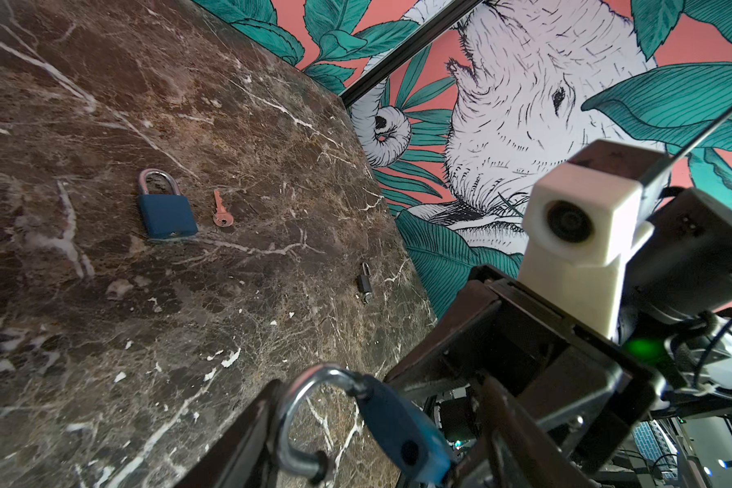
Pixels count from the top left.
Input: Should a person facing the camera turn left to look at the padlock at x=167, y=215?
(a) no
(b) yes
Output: (a) no
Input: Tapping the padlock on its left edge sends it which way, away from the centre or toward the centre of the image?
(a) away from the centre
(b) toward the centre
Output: (b) toward the centre
